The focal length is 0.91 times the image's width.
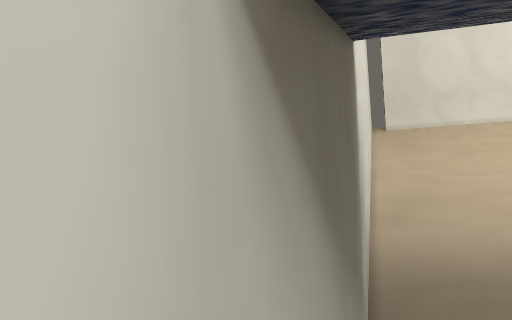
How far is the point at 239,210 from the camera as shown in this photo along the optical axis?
203 mm

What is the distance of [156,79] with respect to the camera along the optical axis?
133 mm

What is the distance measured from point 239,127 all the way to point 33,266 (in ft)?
0.45

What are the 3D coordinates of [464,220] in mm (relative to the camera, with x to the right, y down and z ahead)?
(916, 266, 2053)

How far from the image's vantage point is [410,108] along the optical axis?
15.931ft

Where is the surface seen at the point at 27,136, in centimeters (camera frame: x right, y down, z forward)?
(-4.1, -0.4, 8.3)

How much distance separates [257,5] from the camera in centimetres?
25.9

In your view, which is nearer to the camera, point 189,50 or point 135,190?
point 135,190

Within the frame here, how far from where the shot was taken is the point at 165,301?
13.0cm

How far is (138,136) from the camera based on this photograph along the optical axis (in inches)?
4.78

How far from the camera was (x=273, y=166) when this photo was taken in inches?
10.77

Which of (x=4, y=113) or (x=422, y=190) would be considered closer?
(x=4, y=113)

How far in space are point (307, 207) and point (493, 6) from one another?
2.256 ft

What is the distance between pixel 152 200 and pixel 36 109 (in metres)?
0.05

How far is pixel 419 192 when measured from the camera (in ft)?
8.38

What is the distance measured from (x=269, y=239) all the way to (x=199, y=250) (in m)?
0.10

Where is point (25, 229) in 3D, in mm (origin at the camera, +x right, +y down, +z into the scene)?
(-40, 12, 81)

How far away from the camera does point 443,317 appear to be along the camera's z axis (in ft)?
4.31

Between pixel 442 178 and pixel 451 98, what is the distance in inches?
89.06

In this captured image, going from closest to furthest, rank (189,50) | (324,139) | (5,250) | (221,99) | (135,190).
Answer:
(5,250), (135,190), (189,50), (221,99), (324,139)

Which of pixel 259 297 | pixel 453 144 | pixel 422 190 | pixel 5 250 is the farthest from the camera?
pixel 453 144

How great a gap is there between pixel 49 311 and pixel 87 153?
0.03 metres
